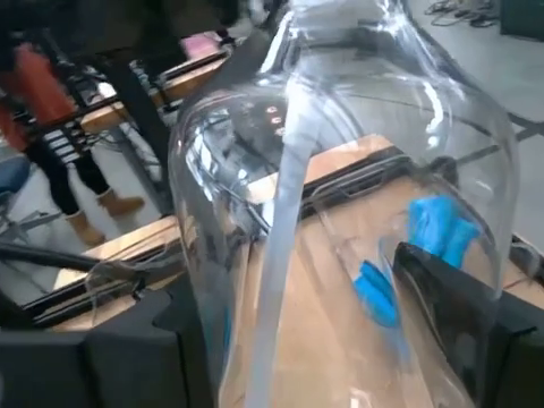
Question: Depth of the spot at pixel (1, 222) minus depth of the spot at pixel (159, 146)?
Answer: ~2.41 metres

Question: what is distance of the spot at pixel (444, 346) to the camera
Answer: ~0.08 metres

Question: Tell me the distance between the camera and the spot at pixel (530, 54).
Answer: ~2.88 metres

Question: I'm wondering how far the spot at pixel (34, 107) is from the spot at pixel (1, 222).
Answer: ~1.43 metres

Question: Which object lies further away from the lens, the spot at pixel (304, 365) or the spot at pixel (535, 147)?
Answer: The spot at pixel (535, 147)

